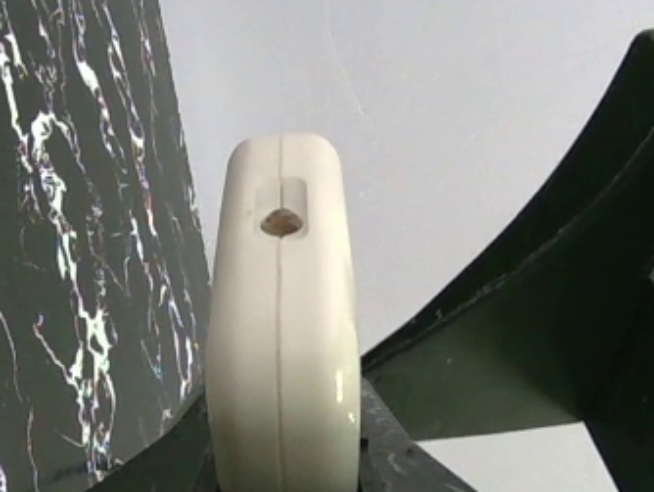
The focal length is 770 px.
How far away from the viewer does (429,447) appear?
772 millimetres

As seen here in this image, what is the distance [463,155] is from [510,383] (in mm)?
526

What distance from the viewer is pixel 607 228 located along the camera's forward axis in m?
0.163

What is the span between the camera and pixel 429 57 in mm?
677

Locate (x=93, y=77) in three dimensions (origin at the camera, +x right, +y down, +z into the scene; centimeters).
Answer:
(-14.1, -10.1, 46.1)

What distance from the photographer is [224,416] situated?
79mm

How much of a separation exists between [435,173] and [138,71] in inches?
11.22

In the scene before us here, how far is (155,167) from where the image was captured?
1.830 ft

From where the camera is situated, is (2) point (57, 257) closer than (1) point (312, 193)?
No

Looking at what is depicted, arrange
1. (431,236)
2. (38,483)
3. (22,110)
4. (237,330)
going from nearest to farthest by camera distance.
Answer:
(237,330) → (38,483) → (22,110) → (431,236)

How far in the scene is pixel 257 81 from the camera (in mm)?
690

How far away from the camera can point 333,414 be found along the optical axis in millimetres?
78

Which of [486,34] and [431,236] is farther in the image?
[431,236]

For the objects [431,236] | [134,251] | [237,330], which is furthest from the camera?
[431,236]

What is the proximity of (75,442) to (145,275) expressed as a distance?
0.512ft

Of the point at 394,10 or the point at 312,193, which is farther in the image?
the point at 394,10

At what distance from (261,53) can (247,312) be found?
632mm

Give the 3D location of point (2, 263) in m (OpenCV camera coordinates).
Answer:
(-0.143, 0.008, 0.331)

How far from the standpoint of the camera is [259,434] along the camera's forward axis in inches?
3.07

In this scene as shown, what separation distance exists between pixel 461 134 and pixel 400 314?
17.7 centimetres

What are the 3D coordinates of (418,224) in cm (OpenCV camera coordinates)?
(8.3, -1.9, 71.2)

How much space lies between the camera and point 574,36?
0.664 m

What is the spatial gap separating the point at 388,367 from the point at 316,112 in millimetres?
541
